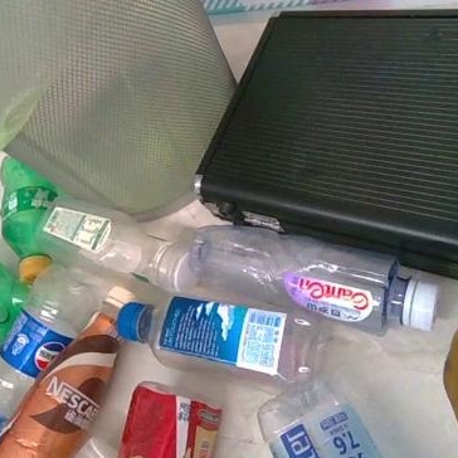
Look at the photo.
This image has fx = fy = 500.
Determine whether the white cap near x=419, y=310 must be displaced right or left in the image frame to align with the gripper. left
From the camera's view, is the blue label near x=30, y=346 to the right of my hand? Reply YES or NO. NO
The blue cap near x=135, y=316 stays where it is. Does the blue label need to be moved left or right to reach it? right
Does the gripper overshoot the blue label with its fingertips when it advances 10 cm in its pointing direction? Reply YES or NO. NO
